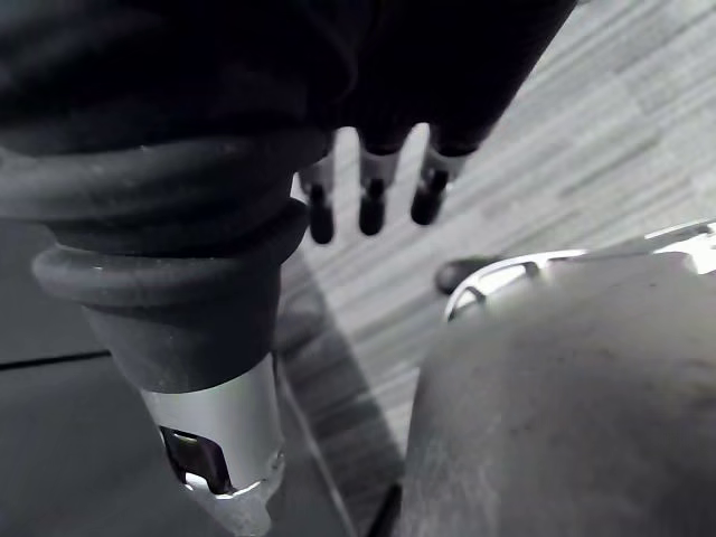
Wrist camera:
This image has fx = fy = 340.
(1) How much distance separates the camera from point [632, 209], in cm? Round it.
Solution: 46
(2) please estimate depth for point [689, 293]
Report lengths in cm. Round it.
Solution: 9
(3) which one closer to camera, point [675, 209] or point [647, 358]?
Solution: point [647, 358]
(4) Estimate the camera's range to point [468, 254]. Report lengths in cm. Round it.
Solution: 53
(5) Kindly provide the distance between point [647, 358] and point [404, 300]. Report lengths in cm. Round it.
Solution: 49
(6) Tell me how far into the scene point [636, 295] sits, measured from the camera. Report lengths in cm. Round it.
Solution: 10
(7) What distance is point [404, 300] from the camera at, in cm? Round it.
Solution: 57
